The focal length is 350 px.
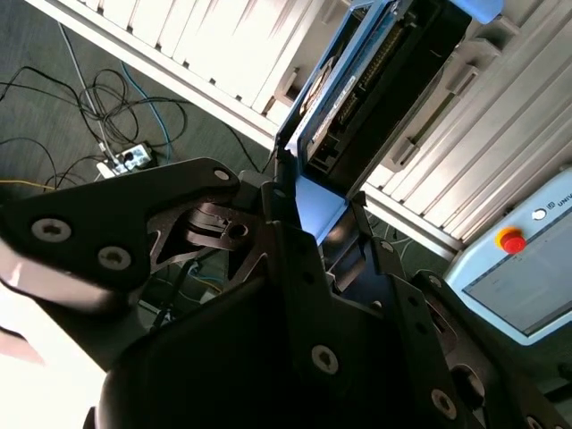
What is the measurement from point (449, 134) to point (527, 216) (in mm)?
159

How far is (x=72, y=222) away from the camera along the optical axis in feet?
0.23

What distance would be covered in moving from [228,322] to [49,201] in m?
0.04

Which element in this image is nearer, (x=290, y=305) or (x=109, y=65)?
(x=290, y=305)

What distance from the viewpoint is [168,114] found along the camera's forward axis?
1.36 metres

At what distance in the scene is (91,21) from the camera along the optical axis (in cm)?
44.3

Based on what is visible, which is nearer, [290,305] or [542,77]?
[290,305]

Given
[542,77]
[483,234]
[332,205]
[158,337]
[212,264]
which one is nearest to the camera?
[158,337]

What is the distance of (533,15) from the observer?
0.41 m

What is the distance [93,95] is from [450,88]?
1.34m

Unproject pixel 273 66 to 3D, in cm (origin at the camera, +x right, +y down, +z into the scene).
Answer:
(-1.4, -18.9, 45.6)

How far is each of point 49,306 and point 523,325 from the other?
697 millimetres

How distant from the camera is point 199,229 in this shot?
0.11 m

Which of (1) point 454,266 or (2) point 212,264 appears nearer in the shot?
(1) point 454,266

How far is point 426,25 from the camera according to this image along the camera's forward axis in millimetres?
118

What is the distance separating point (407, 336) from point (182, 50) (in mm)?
468

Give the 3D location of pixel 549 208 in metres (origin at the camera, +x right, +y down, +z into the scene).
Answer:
(0.360, -0.005, 0.476)

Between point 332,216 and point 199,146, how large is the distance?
4.390 ft

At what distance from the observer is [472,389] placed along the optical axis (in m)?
0.10

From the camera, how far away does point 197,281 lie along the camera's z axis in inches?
67.28

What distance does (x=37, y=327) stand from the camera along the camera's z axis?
0.07 m

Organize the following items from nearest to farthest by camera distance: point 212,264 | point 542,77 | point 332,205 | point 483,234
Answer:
point 332,205 → point 542,77 → point 483,234 → point 212,264

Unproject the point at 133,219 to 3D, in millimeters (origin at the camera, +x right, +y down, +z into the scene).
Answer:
(-33, 1, 78)
